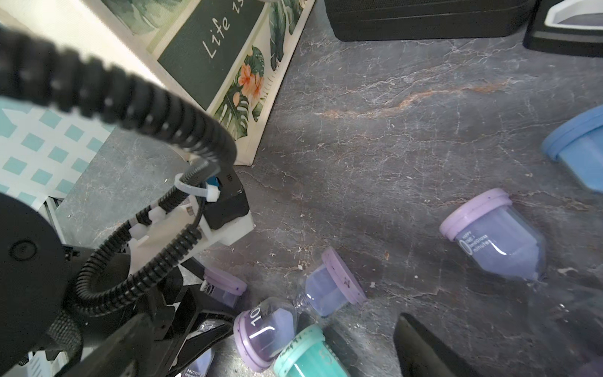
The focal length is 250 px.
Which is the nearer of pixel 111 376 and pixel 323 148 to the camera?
pixel 111 376

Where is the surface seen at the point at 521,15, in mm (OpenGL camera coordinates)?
(185, 136, -234)

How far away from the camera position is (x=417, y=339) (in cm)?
8.6

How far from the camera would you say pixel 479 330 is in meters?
0.174

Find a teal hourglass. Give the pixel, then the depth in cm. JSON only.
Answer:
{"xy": [312, 372], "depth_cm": 16.6}

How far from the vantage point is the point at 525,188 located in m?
0.198

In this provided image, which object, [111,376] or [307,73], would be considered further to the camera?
[307,73]

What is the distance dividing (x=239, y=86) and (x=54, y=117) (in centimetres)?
55.0

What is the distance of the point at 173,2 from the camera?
194 millimetres

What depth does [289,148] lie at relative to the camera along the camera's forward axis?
300 mm

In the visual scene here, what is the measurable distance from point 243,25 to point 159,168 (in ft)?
0.853

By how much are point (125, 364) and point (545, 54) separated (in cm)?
34.3

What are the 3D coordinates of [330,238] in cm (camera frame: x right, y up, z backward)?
(2.5, -4.3, -23.6)

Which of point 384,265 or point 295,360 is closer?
point 295,360

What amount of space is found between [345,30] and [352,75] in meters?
0.059

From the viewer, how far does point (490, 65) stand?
0.248m

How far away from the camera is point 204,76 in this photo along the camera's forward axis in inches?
9.18

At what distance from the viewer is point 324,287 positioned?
0.183 metres
